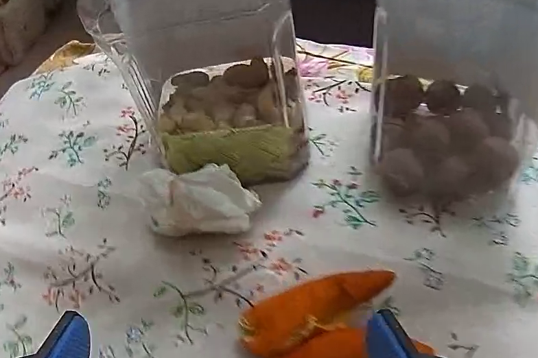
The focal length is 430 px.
- the crumpled tissue longest dimension (inches): 2.5
- the crumpled tissue grip opening (inches): 1.3
- distance from the orange peel at (x=316, y=330) to the crumpled tissue at (x=200, y=200) (inches): 3.3
